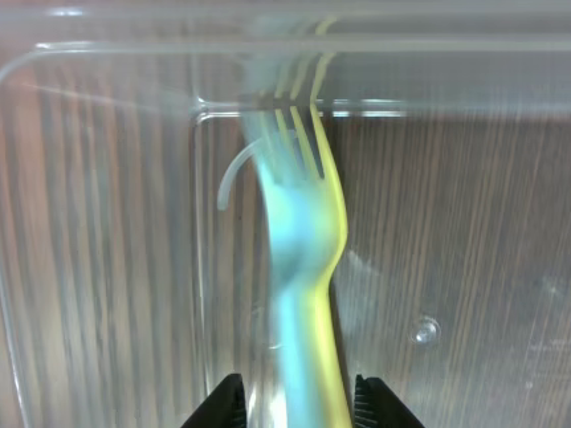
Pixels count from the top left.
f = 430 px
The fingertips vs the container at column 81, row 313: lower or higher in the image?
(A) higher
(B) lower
B
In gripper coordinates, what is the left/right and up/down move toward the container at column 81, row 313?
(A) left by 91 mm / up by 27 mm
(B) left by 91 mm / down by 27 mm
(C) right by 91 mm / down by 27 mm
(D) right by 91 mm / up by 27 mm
B
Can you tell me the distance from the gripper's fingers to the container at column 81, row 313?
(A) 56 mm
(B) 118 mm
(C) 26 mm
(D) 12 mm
B
